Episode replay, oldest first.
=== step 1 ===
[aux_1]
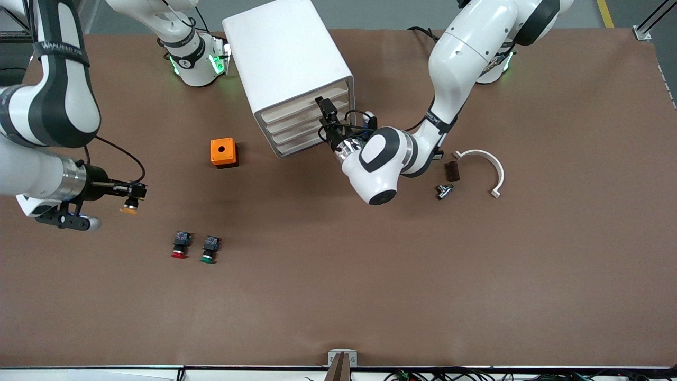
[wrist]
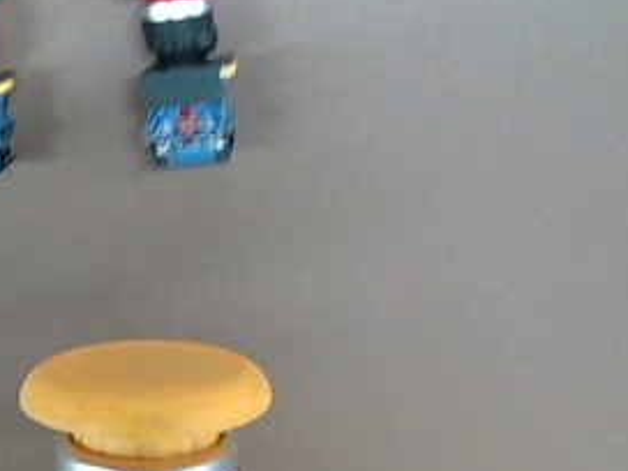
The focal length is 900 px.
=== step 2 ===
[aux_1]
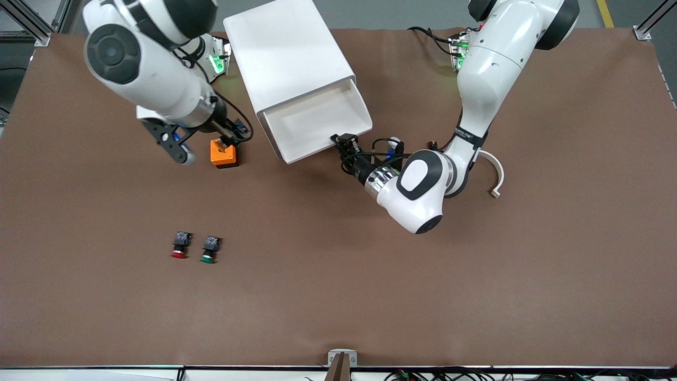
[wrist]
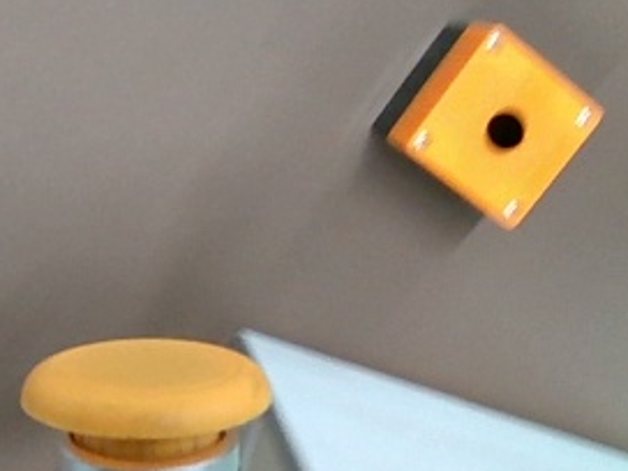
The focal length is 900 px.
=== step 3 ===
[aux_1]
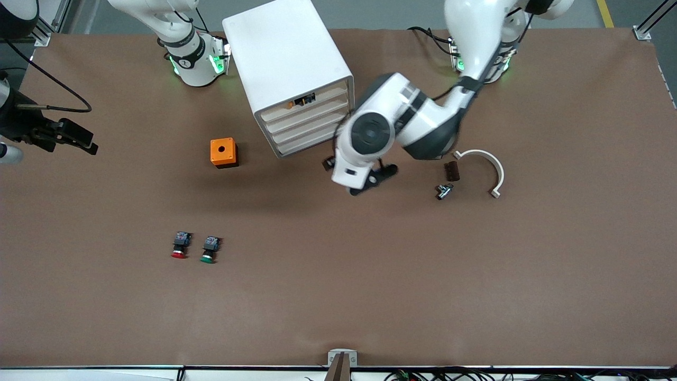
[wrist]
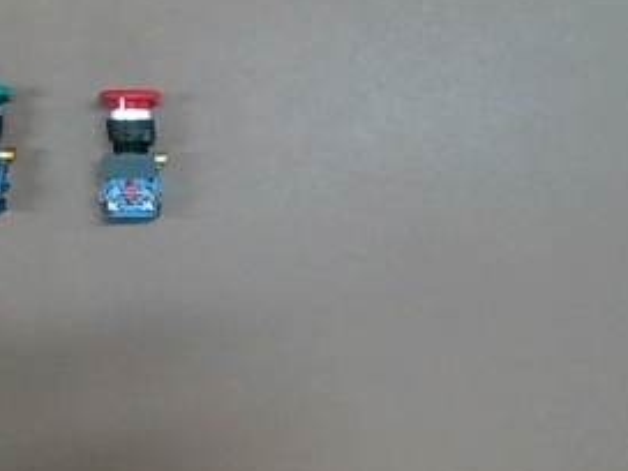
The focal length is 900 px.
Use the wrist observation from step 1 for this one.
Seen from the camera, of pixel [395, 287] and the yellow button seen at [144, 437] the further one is pixel [395, 287].
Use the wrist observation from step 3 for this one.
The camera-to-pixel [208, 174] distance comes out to fifty-seven centimetres.
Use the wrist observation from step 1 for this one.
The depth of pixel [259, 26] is thirty-nine centimetres.
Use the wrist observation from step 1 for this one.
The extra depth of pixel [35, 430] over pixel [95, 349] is twenty-eight centimetres.
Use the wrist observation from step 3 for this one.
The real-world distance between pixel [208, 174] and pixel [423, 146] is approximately fourteen centimetres.
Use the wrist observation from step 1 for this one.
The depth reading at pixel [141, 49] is thirty-nine centimetres.
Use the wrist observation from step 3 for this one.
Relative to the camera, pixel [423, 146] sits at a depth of fifty-eight centimetres.
